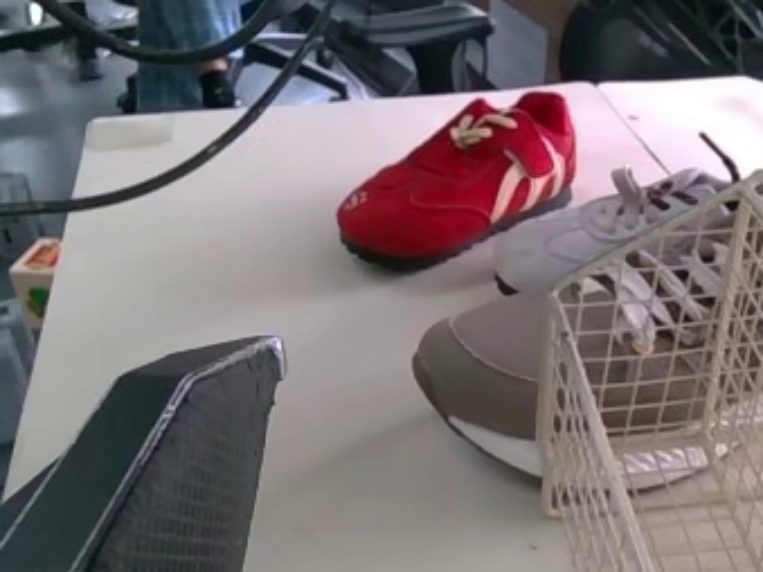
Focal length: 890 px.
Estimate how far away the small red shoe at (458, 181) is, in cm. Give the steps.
Physical size ≈ 6.8 cm
Opposite edges: (437, 134), (483, 237)
Apparent size = sqrt((483 - 437)^2 + (237 - 134)^2) = 113 px
Depth = focal length * physical size / apparent size = 890 * 6.8 / 113 = 53.6 cm
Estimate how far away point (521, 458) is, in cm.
34.8
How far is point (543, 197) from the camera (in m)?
0.529
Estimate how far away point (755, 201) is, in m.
0.281
